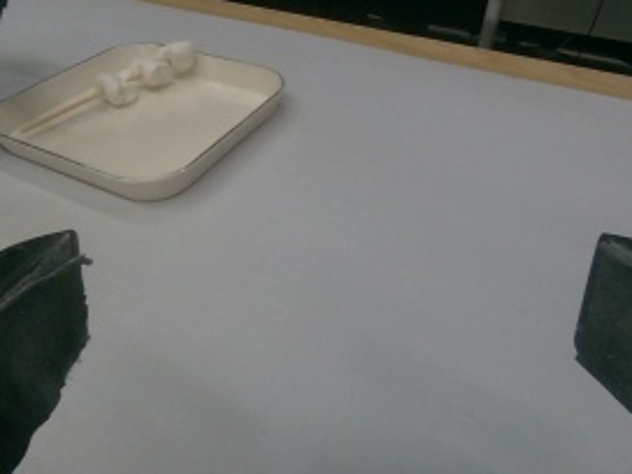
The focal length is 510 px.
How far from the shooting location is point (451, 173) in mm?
294

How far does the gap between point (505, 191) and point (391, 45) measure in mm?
260

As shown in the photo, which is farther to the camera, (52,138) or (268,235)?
(52,138)

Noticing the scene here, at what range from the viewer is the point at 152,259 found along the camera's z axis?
0.232 metres

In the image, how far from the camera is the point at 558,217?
0.267 m

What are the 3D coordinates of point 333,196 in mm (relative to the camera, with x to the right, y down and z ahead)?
(9, -22, 273)

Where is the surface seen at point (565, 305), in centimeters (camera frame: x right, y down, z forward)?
(10.5, 2.9, 22.2)

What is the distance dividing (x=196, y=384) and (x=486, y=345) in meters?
0.113

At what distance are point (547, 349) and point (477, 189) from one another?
0.104 meters

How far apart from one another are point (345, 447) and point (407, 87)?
0.278m

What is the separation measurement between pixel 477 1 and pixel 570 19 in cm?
29.9

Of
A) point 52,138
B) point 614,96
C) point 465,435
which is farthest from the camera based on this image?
point 614,96

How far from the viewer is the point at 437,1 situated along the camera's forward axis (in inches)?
69.06

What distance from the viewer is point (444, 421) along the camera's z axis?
17.9 centimetres

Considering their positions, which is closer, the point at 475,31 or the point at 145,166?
the point at 145,166

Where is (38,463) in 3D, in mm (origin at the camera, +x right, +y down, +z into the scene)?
(-91, 74, 160)

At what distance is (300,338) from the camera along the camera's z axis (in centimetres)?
20.3

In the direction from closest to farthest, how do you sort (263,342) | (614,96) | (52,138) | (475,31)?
(263,342) < (52,138) < (614,96) < (475,31)

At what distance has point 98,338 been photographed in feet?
0.648

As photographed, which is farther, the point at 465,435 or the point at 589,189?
the point at 589,189

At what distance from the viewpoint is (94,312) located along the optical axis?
0.207 metres

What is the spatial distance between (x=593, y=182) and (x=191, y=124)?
9.47 inches

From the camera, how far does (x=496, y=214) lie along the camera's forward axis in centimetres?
26.7
